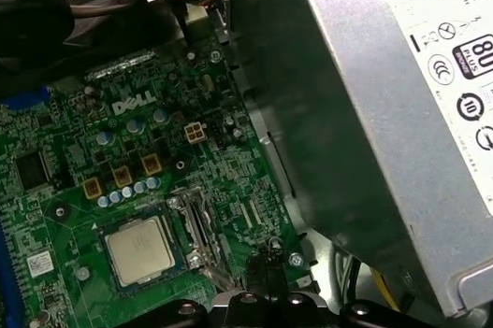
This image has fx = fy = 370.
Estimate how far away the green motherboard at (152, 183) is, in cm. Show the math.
Physical span ≈ 15.9 cm
Opposite edges: (5, 241), (259, 142)
Span in the image = √((259 − 5)² + (241 − 142)²) = 273 px
Distance from the camera = focal length × physical span ÷ span in the image = 370 × 15.9 ÷ 273 = 21.5 cm
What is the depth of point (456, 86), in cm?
8.8
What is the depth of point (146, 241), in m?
0.210
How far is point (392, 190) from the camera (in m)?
0.085
